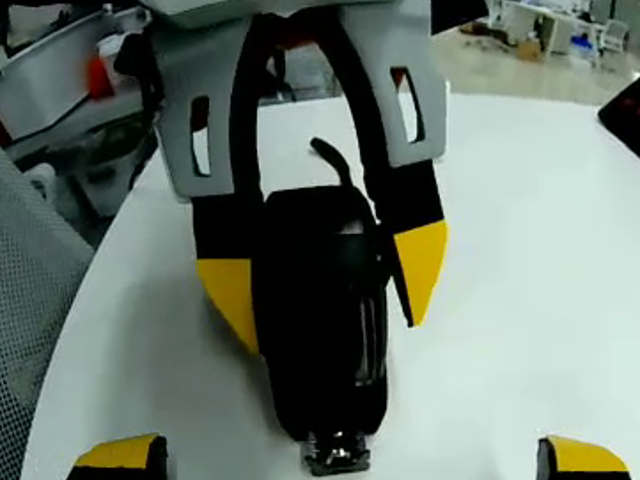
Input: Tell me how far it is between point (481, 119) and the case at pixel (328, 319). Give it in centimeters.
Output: 37.6 centimeters
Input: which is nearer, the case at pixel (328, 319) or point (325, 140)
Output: the case at pixel (328, 319)
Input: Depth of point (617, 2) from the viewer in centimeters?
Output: 315.1 centimeters
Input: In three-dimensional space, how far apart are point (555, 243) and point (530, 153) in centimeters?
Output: 14.6 centimeters
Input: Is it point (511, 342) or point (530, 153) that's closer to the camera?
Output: point (511, 342)
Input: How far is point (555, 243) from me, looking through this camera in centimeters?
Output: 22.0 centimeters
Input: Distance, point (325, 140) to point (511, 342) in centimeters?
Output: 29.1 centimeters
